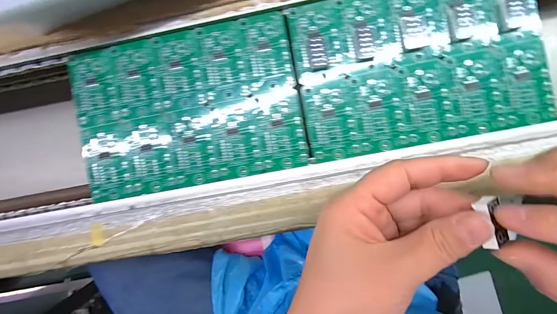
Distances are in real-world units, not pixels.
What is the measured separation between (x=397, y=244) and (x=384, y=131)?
3.99 inches

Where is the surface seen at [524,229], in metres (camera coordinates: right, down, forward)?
(0.111, 0.033, 0.134)

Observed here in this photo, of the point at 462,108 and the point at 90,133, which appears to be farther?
the point at 90,133

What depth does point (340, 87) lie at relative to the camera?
0.233 m

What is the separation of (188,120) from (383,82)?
15.8cm

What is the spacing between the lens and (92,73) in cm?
25.1

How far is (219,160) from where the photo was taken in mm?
246

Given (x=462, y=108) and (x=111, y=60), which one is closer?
(x=462, y=108)

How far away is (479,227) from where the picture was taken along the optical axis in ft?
0.473

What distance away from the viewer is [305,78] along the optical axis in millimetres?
235

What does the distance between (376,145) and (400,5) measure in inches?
4.30

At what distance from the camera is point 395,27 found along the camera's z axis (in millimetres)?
227

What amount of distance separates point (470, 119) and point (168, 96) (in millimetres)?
237

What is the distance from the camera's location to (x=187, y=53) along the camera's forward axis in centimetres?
24.4

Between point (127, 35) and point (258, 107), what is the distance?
4.85 inches

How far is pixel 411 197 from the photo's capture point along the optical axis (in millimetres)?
175

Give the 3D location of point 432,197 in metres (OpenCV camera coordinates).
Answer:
(0.089, 0.023, 0.172)

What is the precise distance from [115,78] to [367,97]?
0.674 feet

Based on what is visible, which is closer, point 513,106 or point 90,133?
point 513,106

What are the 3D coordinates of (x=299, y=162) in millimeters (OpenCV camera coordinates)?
(17, 4, 240)

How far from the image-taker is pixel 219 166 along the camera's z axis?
246 millimetres
